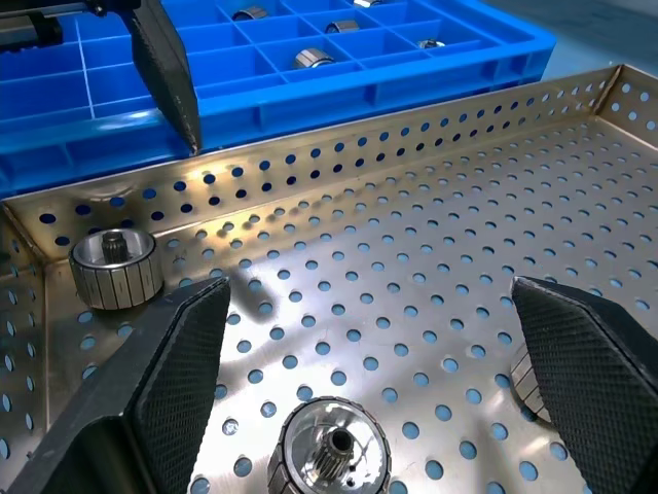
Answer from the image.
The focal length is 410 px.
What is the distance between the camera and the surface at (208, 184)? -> Roughly 0.212 m from the viewpoint.
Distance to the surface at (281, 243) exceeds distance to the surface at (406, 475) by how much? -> The gap is 0.076 m.
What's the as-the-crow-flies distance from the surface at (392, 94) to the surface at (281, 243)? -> 0.116 m or so.
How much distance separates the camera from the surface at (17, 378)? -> The depth is 0.144 m.
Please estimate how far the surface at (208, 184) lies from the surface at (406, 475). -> Looks like 0.161 m.
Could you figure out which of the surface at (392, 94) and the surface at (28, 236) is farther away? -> The surface at (392, 94) is deeper.
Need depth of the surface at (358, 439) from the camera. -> About 0.124 m from the camera.
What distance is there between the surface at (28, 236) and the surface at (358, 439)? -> Straight line: 0.174 m.
